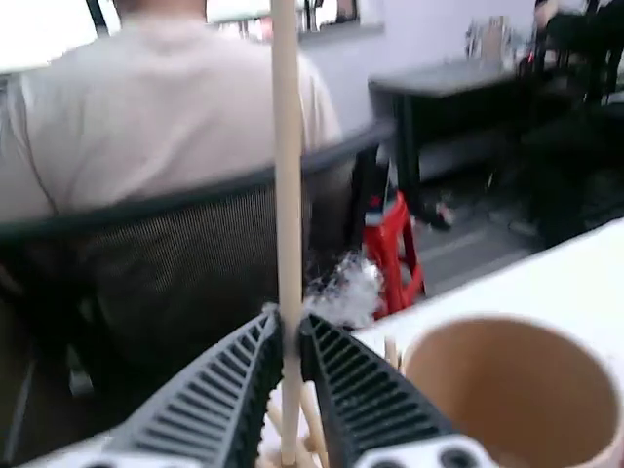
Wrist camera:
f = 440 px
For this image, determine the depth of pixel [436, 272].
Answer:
1.77m
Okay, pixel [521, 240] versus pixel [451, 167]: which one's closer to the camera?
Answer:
Pixel [521, 240]
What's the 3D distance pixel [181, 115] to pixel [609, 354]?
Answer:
0.49m
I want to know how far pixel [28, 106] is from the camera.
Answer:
0.45m
